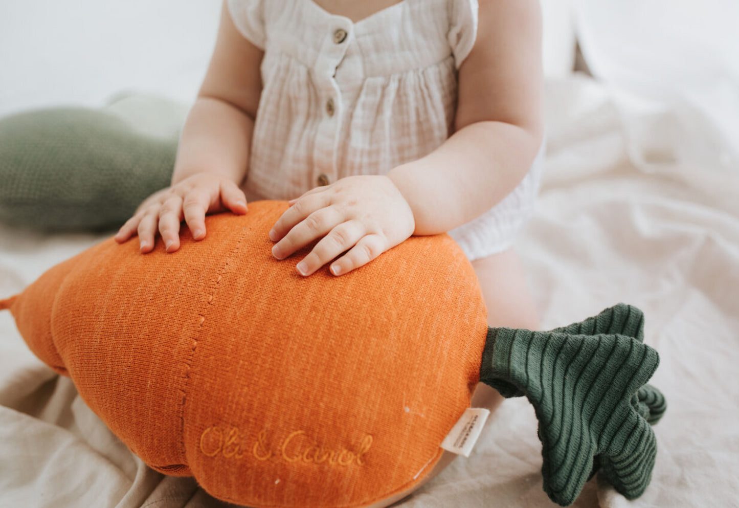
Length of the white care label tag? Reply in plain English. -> I'd put the white care label tag at 3.6 cm.
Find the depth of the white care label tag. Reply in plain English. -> Around 46.1 cm.
